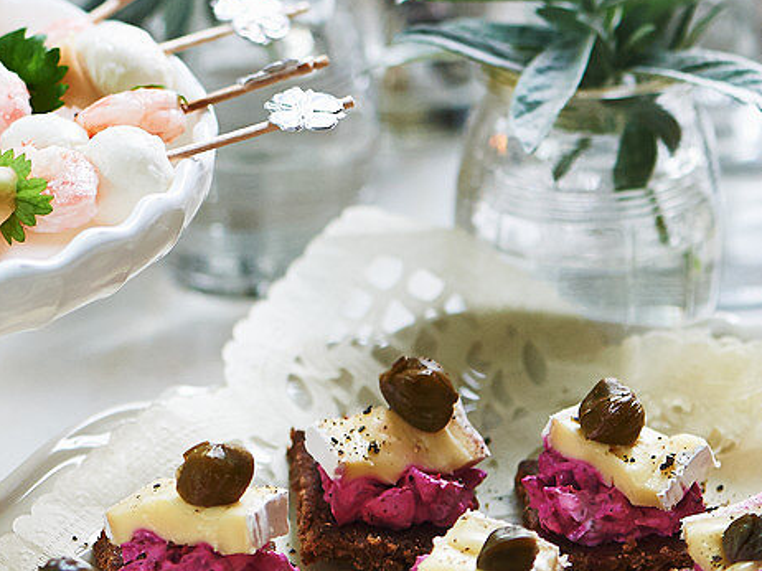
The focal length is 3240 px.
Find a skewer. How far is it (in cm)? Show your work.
Pixel: (279, 119)
Opposite edges: (167, 155), (350, 98)
Size in pixels = √((350 − 167)² + (155 − 98)²) = 192 px
Physical size ≈ 4.3 cm
Distance from the camera = focal length × physical size ÷ size in pixels = 3240 × 4.3 ÷ 192 = 72.6 cm
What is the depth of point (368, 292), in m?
0.816
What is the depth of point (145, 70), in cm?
77.1
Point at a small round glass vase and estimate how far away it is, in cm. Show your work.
Pixel: (594, 212)
Opposite edges: (467, 136), (719, 269)
Size in pixels = √((719 − 467)² + (269 − 136)²) = 285 px
Physical size ≈ 7.1 cm
Distance from the camera = focal length × physical size ÷ size in pixels = 3240 × 7.1 ÷ 285 = 80.7 cm
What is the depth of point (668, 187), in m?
0.807
